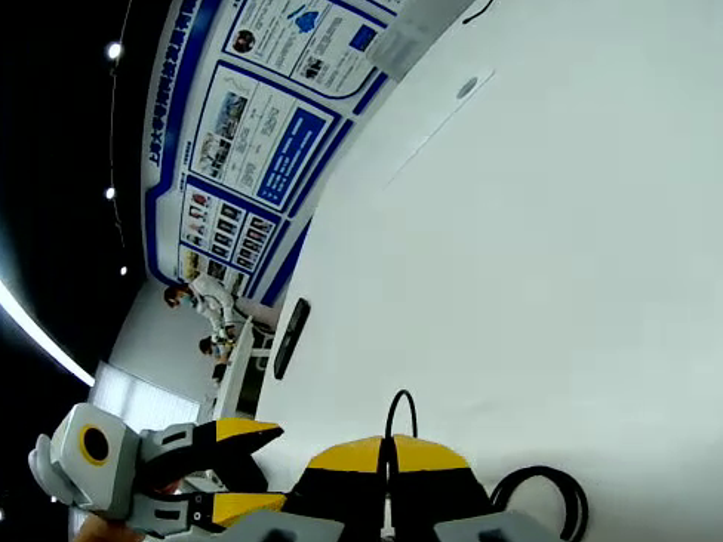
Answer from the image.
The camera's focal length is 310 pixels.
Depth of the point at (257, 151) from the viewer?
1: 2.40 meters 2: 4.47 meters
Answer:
1
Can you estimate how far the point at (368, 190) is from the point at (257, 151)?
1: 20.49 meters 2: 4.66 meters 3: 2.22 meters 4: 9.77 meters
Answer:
3
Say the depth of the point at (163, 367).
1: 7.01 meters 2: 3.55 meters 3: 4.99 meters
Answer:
2
